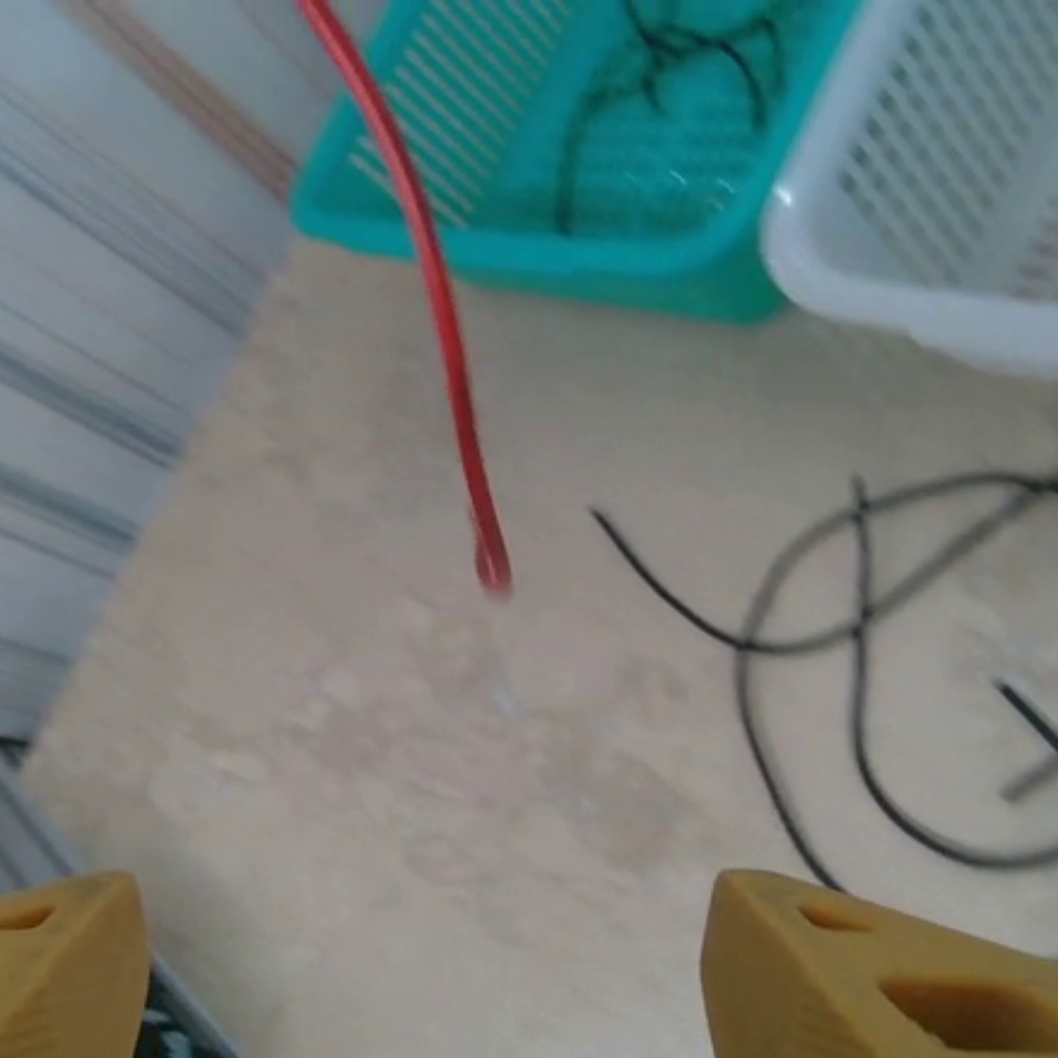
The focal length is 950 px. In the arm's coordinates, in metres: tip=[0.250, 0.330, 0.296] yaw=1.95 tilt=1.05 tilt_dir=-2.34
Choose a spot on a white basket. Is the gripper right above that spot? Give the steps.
White basket: at (967, 198)
Going straight down, the gripper lands at: (945, 989)
Error right in the image ≈ 0.070 m
Error up in the image ≈ 0.264 m
Image right, in the arm's axes = (cos(yaw), sin(yaw)) = (cos(1.95), sin(1.95)) = (-0.370, 0.929)
Image up, in the arm's axes = (-sin(yaw), cos(yaw)) = (-0.929, -0.370)
Move = error right × image right + error up × image up = 0.070 × (-0.370, 0.929) + 0.264 × (-0.929, -0.370) = (-0.271, -0.033) m
New position = tip + move = (0.250, 0.330) + (-0.271, -0.033) = (-0.021, 0.297) m
Distance to move = √((-0.271)² + (-0.033)²) = 0.273 m
Lined up (within 0.02 m)? 0.273 ≥ 0.02, so no
